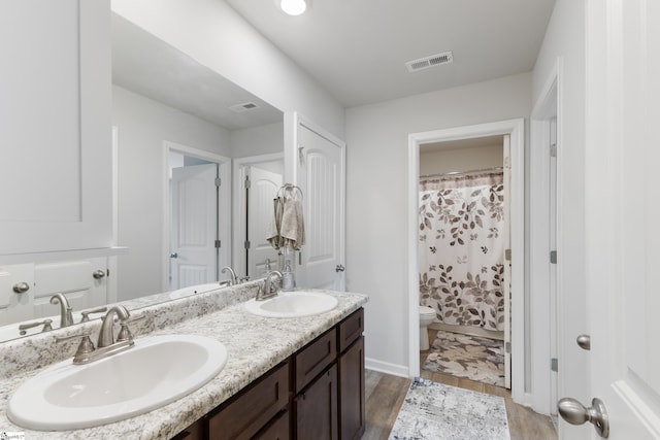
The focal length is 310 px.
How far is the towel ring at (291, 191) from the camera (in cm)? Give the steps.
Edge pixels: (277, 193), (303, 195)
Real span ≈ 17.2 cm
Span in the image = sqrt((303 - 277)^2 + (195 - 193)^2) = 26 px
Depth = focal length * real span / span in the image = 310 * 17.2 / 26 = 205.1 cm
